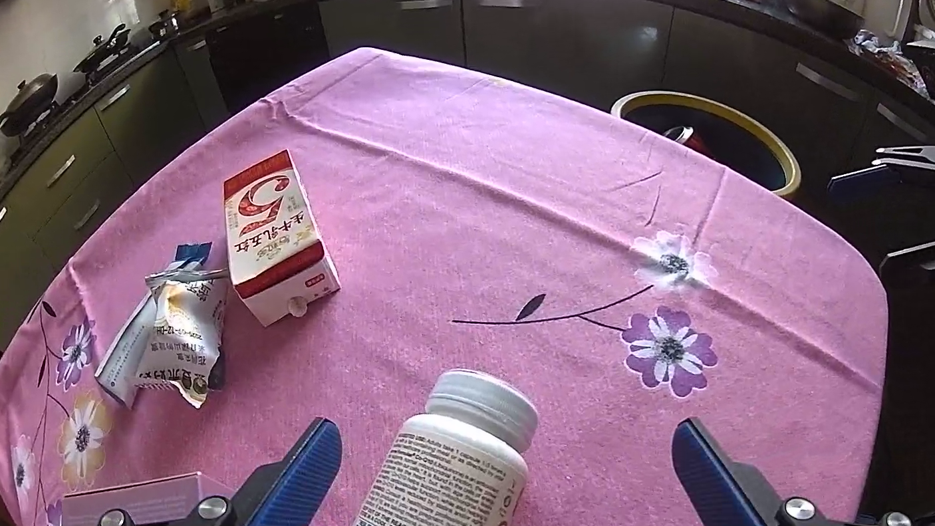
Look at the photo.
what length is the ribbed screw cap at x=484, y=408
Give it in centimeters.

Probably 3.7 cm.

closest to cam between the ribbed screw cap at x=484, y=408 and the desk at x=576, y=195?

The ribbed screw cap is closer to the camera.

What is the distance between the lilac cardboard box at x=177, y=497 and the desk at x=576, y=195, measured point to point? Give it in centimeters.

It's about 24.9 cm.

